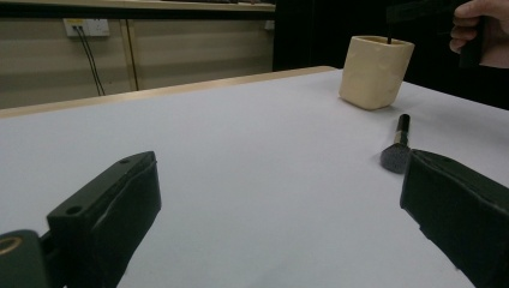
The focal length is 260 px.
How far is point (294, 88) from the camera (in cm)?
52.2
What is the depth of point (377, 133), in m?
0.374
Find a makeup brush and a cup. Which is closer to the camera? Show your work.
Makeup brush: at (396, 153), depth ≈ 28.9 cm
Cup: at (377, 61), depth ≈ 40.4 cm
Comparison: 28.9 < 40.4
Answer: makeup brush
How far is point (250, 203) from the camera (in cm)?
23.5
